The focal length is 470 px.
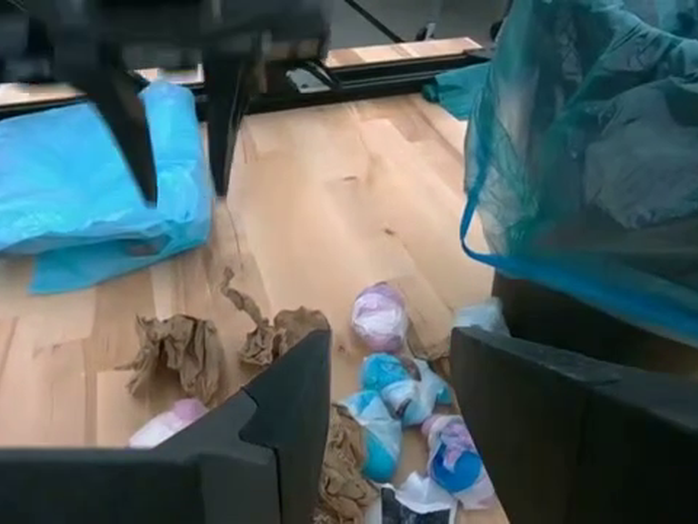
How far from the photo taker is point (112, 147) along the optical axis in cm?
46.1

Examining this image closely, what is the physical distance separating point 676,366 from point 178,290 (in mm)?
344

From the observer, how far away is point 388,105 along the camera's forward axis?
2.110ft

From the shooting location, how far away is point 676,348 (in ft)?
0.774

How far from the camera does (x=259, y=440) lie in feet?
0.202

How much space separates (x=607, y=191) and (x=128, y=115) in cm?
23.7

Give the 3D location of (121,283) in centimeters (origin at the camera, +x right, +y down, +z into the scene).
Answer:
(-19.0, 1.8, 38.9)

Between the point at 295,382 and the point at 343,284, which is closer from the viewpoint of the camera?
the point at 295,382

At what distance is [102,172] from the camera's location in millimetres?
443

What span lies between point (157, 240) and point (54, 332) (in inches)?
4.05

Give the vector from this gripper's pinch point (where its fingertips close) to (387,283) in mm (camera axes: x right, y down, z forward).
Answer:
(23, -1, 295)

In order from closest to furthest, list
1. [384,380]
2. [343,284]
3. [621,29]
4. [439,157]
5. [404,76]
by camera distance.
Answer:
[621,29], [384,380], [343,284], [439,157], [404,76]

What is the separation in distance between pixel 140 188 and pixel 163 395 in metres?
0.141

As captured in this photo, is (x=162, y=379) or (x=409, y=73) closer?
(x=162, y=379)

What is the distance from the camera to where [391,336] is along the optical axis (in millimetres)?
335

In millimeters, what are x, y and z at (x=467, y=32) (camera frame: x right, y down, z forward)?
(767, -1485, 3052)

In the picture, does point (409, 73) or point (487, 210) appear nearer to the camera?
point (487, 210)

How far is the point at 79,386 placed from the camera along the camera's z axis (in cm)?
31.9

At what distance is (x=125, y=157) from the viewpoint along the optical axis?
26.1cm

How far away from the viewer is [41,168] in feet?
1.454

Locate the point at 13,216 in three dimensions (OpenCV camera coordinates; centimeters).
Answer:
(-28.2, -3.8, 39.0)

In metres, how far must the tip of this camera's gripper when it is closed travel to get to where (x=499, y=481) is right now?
0.040

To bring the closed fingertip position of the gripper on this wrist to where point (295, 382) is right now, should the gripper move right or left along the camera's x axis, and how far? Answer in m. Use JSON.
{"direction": "left", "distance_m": 0.019}

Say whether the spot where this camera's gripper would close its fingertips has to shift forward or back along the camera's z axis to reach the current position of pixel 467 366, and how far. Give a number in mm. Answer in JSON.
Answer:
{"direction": "back", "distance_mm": 20}

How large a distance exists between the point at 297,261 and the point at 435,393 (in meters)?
0.173

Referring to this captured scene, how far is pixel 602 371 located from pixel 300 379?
4.6 centimetres

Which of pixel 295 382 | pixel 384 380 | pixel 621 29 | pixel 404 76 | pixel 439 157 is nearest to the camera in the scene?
pixel 295 382
